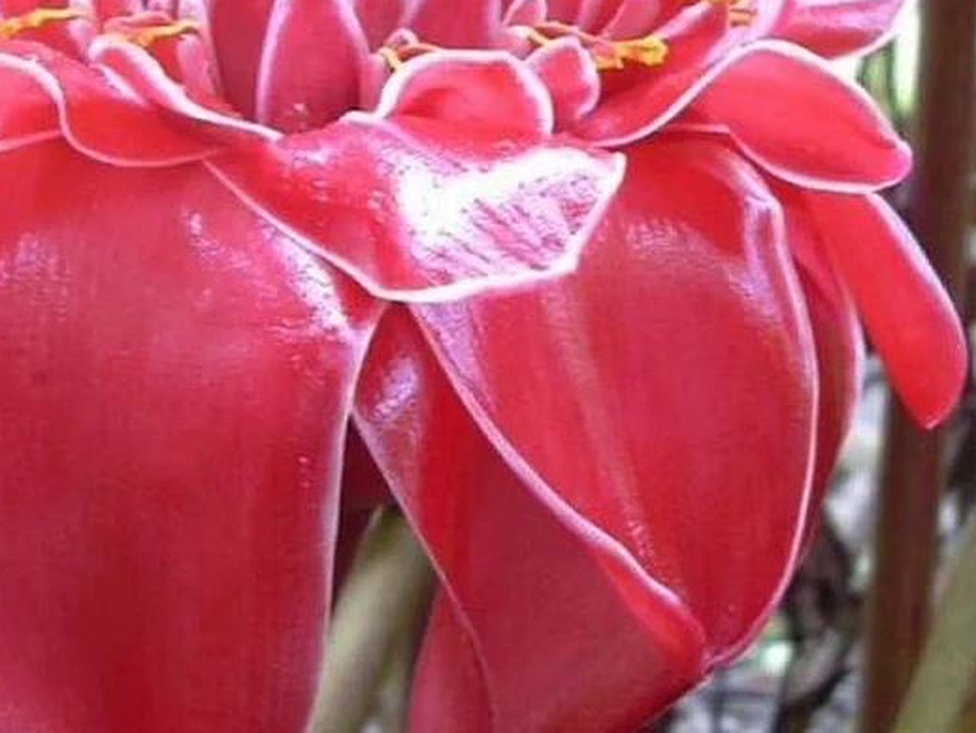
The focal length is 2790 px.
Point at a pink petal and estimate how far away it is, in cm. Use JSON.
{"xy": [662, 389], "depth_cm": 29.0}
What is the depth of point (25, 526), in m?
0.279
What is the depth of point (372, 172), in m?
0.291
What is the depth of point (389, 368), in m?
0.289
